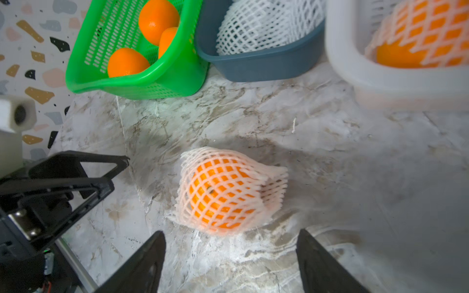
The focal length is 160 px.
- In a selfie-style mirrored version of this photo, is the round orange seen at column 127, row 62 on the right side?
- yes
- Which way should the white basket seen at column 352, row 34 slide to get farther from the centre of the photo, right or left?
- right
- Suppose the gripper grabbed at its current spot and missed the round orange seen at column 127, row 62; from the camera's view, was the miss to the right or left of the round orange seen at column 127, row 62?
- right
